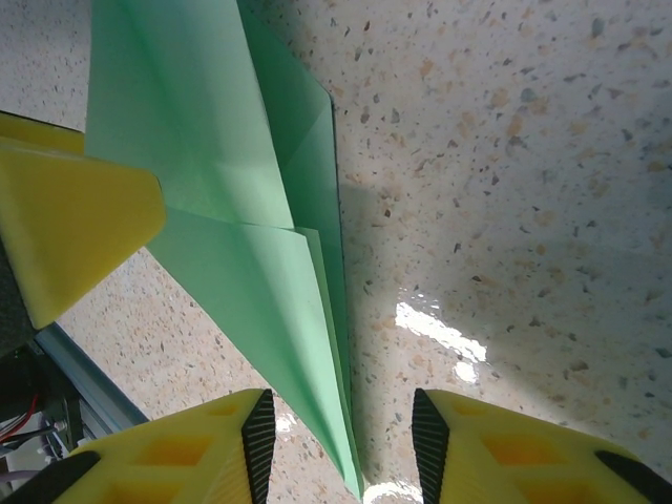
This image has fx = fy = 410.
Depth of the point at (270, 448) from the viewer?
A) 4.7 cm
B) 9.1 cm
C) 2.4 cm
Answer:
B
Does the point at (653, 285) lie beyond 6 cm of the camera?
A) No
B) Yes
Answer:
B
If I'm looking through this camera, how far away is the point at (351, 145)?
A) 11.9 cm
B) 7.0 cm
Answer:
A
